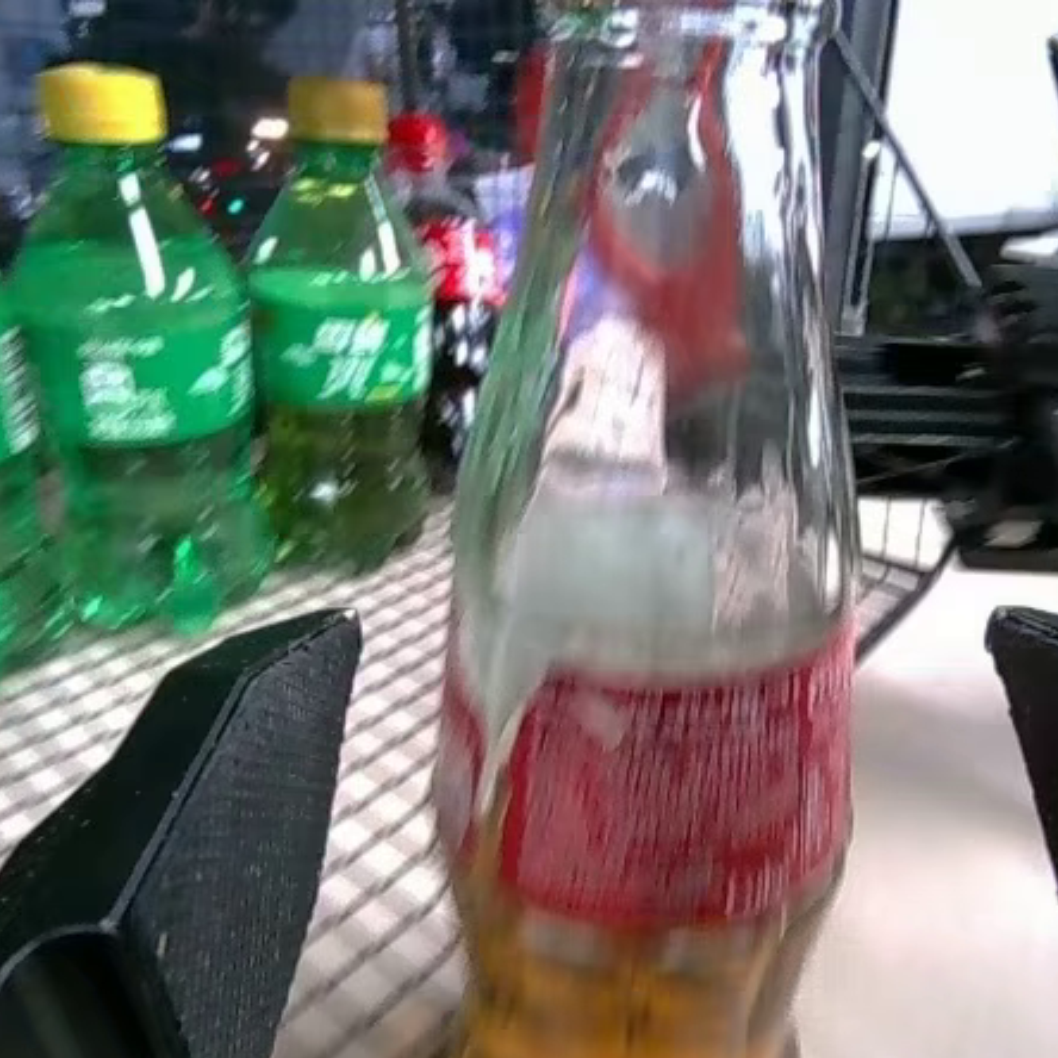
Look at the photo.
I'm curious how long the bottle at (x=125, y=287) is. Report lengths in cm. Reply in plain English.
Probably 16.5 cm.

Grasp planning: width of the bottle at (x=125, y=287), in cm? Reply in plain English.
Best guess: 5.9 cm.

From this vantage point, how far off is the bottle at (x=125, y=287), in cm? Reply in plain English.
I'd say 25.9 cm.

